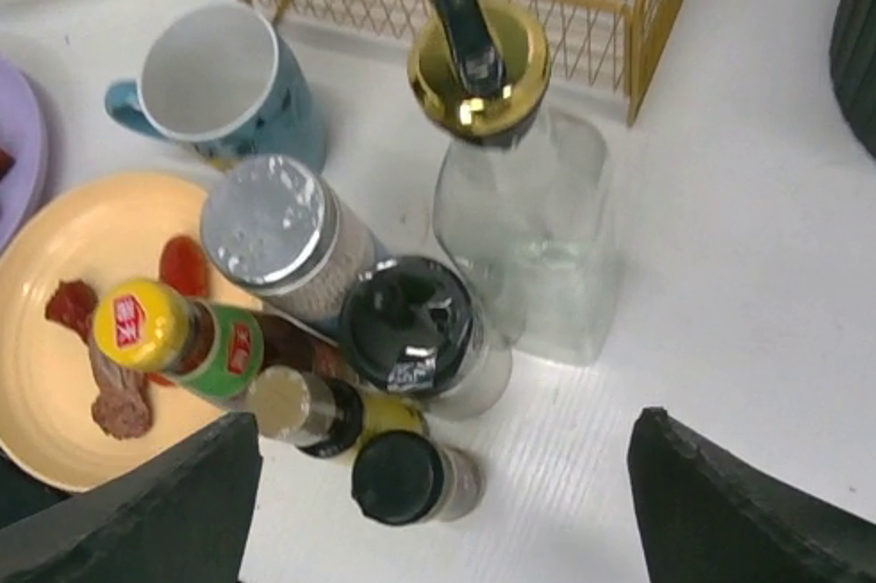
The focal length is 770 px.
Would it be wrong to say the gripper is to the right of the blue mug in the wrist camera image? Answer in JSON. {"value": "no"}
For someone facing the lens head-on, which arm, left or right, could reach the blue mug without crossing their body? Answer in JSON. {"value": "right"}
